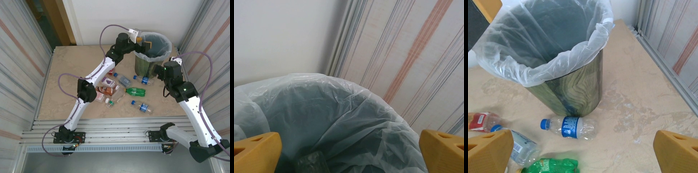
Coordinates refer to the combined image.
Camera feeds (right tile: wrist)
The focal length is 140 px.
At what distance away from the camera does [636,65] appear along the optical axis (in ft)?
1.639

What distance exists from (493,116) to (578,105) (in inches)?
11.30

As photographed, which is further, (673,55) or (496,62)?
(673,55)

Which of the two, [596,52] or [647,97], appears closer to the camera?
[596,52]

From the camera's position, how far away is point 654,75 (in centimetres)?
46.6

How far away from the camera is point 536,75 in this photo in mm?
196

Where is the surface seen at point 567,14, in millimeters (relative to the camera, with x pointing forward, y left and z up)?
(349, 36, 177)

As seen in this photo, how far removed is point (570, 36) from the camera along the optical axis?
39.8 cm

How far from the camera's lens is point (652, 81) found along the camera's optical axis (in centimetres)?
45.6

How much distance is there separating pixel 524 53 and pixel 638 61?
0.380 metres

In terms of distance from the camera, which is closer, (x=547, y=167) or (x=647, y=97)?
(x=547, y=167)

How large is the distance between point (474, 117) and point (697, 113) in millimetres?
648

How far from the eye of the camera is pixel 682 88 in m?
0.460

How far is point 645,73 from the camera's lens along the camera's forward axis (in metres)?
0.476

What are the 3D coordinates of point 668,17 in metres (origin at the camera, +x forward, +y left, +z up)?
(0.465, -0.287, 0.224)

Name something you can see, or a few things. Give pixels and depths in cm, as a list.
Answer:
- striped wall (680, 39): 44.4 cm

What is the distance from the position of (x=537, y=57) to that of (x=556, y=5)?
150 mm

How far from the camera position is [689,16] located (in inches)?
15.28
